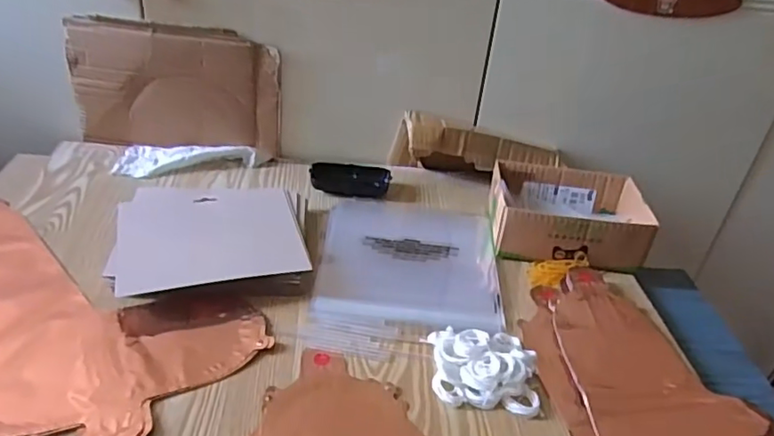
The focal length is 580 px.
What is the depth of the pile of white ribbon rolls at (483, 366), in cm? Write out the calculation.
Edges: (431, 383), (539, 397)
Physical size ≈ 10.4 cm
Size in the image = √((539 − 431)² + (397 − 383)²) = 109 px
Distance = focal length × physical size / size in the image = 580 × 10.4 / 109 = 55.3 cm
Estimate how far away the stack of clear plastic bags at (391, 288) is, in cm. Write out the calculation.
Edges: (304, 328), (505, 326)
Physical size ≈ 23.7 cm
Size in the image = √((505 − 304)² + (328 − 326)²) = 201 px
Distance = focal length × physical size / size in the image = 580 × 23.7 / 201 = 68.4 cm
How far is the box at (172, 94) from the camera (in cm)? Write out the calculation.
Edges: (69, 76), (281, 94)
Physical size ≈ 29.3 cm
Size in the image = √((281 − 69)² + (94 − 76)²) = 213 px
Distance = focal length × physical size / size in the image = 580 × 29.3 / 213 = 79.8 cm
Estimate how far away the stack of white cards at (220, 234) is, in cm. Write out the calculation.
Edges: (104, 270), (305, 242)
Physical size ≈ 23.1 cm
Size in the image = √((305 − 104)² + (270 − 242)²) = 203 px
Distance = focal length × physical size / size in the image = 580 × 23.1 / 203 = 66.0 cm
